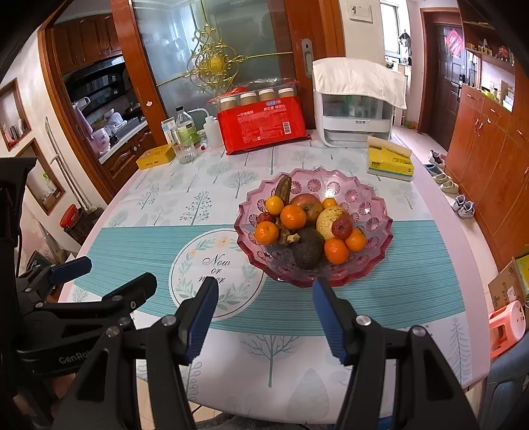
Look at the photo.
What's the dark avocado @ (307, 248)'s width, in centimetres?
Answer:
Something like 5.2 cm.
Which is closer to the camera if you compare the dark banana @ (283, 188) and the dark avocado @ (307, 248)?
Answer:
That would be the dark avocado.
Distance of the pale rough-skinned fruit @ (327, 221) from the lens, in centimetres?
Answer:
It's roughly 33.4 cm from the lens.
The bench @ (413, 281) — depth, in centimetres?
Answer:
Roughly 28.7 cm from the viewpoint.
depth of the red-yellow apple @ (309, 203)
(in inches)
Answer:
Approximately 14.6 in.
